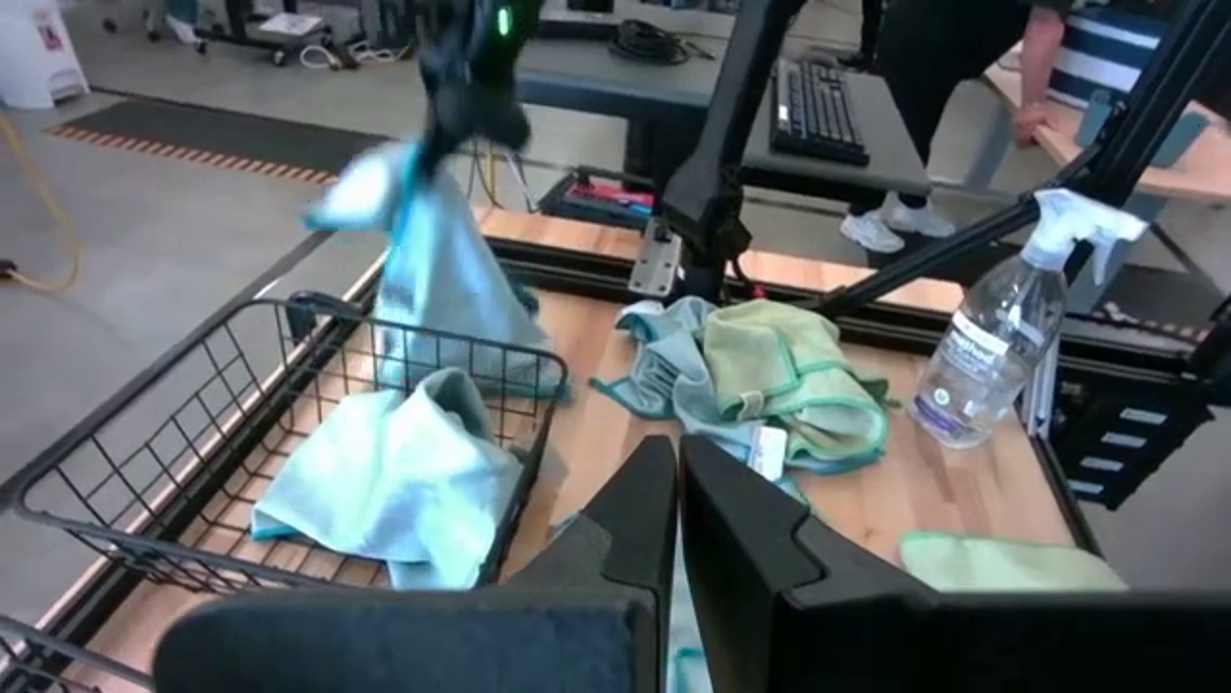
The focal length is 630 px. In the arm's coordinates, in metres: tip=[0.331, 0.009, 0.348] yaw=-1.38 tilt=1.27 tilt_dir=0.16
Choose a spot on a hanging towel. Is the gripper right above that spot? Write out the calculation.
Hanging towel: at (441, 251)
Going straight down, the gripper lands: below the image
Offset right in the image: about -0.145 m
Offset up in the image: about 0.388 m
Image right, in the arm's axes = (cos(yaw), sin(yaw)) = (cos(-1.38), sin(-1.38)) = (0.190, -0.982)
Image up, in the arm's axes = (-sin(yaw), cos(yaw)) = (0.982, 0.190)
Move = offset right * image right + offset up * image up = -0.145 * (0.190, -0.982) + 0.388 * (0.982, 0.190) = (0.353, 0.216) m
Target = tip + move = (0.331, 0.009) + (0.353, 0.216) = (0.684, 0.225) m
Length of the move = sqrt(0.353^2 + 0.216^2) = 0.414 m
Lined up (within 0.02 m)? 0.414 >= 0.02, so no
